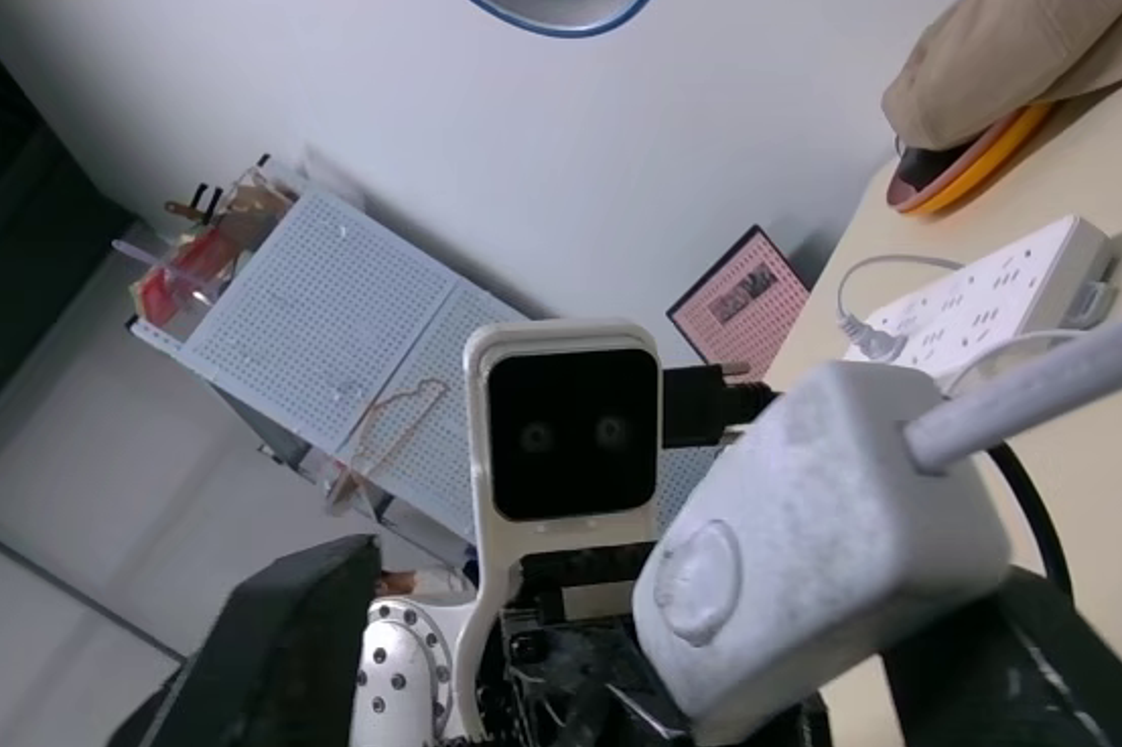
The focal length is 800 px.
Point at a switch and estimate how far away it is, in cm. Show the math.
Pixel: (808, 545)
Edges: (741, 439), (871, 654)
Size in the image = sqrt((871 - 741)^2 + (654 - 439)^2) = 251 px
True size ≈ 2.4 cm
Distance from the camera = focal length * true size / size in the image = 800 * 2.4 / 251 = 7.6 cm
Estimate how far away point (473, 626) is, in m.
0.185
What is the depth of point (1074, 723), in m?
0.063
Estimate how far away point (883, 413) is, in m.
0.068
